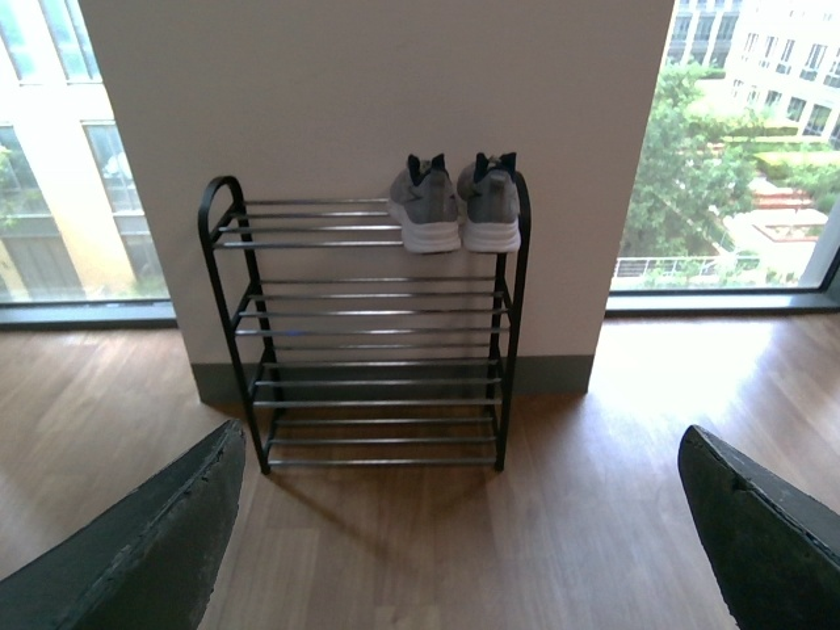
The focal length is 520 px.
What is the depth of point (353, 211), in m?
0.92
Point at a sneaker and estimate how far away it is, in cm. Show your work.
Pixel: (421, 200)
Opposite edges: (418, 158), (426, 252)
Span in the image = √((426 − 418)² + (252 − 158)²) = 94 px
True span ≈ 14.0 cm
Depth = focal length × true span ÷ span in the image = 520 × 14.0 ÷ 94 = 77.4 cm
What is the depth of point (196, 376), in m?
1.17
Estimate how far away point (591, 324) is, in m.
1.12
